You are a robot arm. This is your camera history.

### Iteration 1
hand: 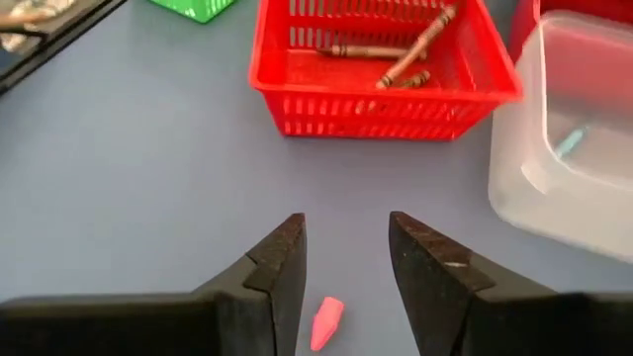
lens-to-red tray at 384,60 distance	26.5 centimetres.

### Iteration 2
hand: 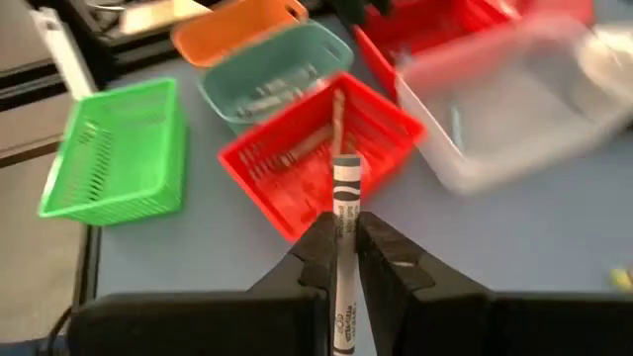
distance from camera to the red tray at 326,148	34.4 centimetres.
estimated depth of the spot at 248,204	32.2 centimetres.
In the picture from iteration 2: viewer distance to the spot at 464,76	34.7 centimetres.
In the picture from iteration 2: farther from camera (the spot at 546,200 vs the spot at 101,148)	The spot at 101,148.
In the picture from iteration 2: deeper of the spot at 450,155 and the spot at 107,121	The spot at 107,121.
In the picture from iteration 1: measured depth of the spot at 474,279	6.3 centimetres.
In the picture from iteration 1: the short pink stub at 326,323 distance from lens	15.5 centimetres.
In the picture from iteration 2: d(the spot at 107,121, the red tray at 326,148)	26.0 centimetres.
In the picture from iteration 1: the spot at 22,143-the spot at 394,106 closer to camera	The spot at 394,106.
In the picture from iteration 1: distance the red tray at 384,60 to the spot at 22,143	26.7 centimetres.
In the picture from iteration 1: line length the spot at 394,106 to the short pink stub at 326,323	12.0 centimetres.
